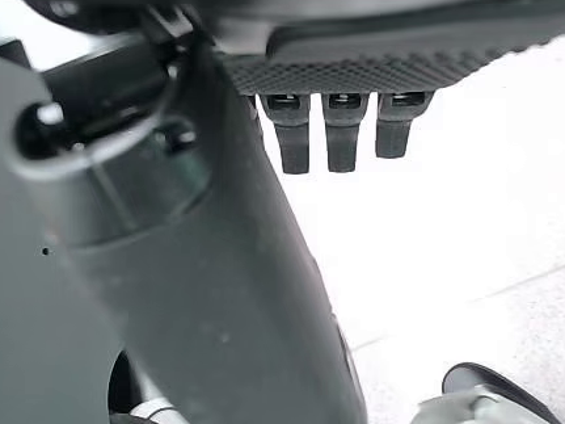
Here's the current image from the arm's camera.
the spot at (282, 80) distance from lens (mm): 78
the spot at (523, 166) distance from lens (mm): 514
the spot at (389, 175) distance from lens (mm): 574
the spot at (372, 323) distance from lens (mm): 547
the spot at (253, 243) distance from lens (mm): 65
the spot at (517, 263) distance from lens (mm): 500
